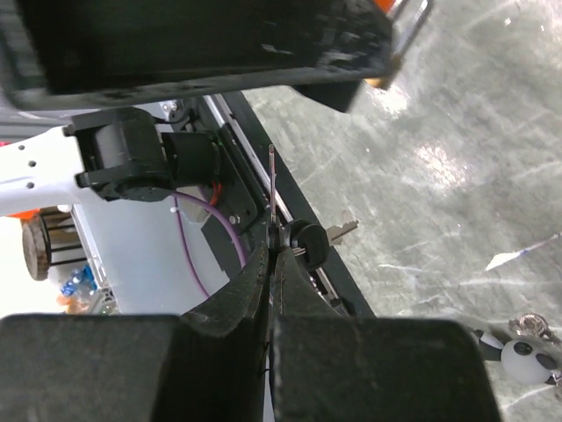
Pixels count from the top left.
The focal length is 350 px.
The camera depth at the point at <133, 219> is 23.6 inches.
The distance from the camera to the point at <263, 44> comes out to 3.2 inches.
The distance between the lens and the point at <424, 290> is 10.7 inches.
